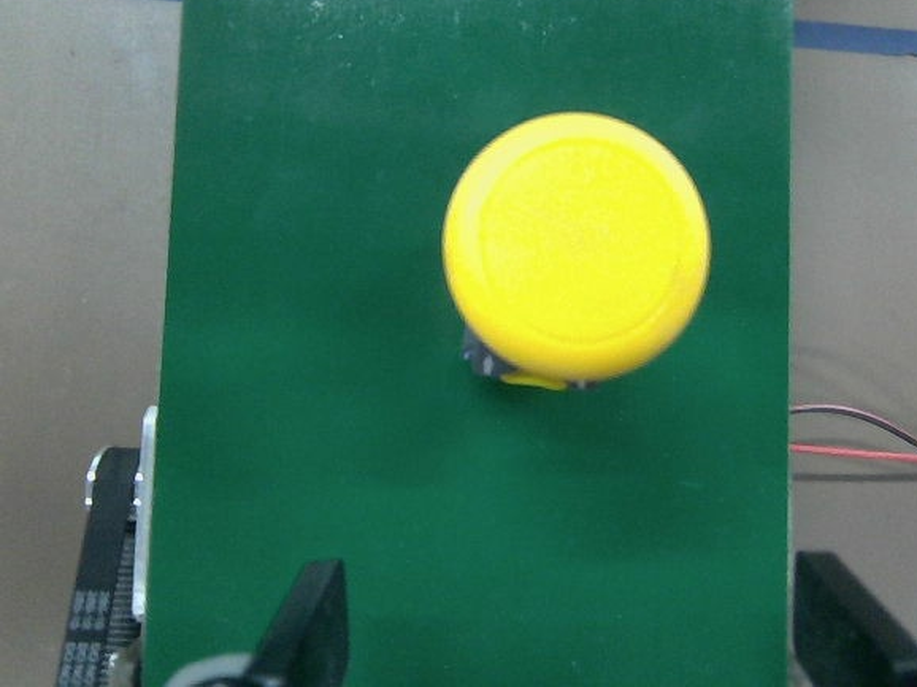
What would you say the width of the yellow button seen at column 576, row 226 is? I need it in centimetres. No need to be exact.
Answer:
I'd put it at 4 cm.
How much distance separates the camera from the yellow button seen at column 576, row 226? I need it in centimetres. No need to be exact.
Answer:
Around 12 cm.
